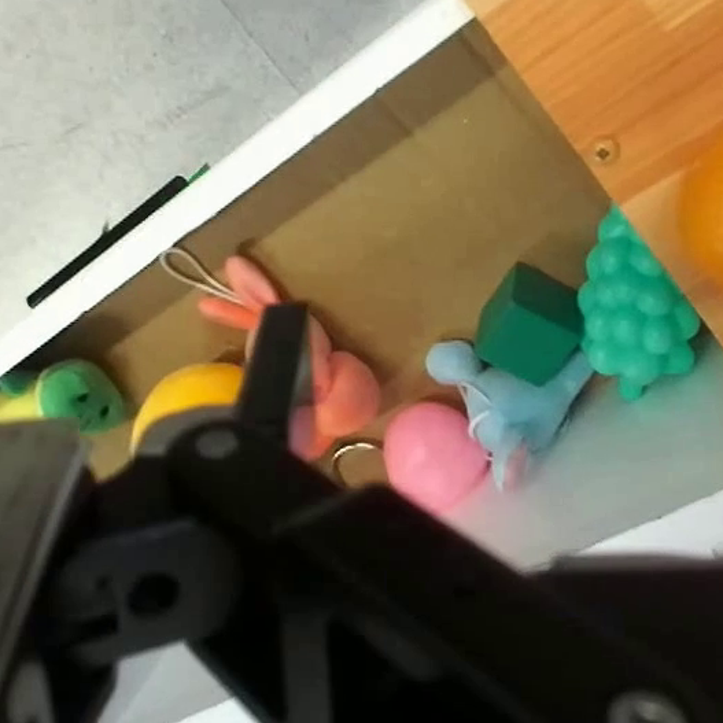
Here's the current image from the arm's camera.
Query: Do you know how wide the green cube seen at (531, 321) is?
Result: 1.4 in
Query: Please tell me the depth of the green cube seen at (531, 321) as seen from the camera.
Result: 13.9 in
